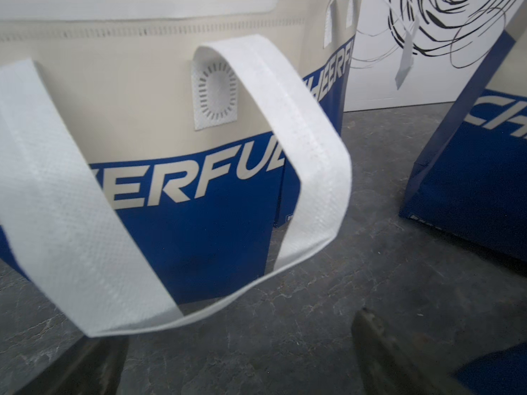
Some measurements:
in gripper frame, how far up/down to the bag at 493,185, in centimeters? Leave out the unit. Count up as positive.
-2.4
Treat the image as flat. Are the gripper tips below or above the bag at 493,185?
below
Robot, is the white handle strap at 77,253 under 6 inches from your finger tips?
yep
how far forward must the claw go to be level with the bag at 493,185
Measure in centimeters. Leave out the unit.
15.6
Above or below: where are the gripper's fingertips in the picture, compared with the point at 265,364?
above
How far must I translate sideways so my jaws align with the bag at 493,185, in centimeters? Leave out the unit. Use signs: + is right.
26.4
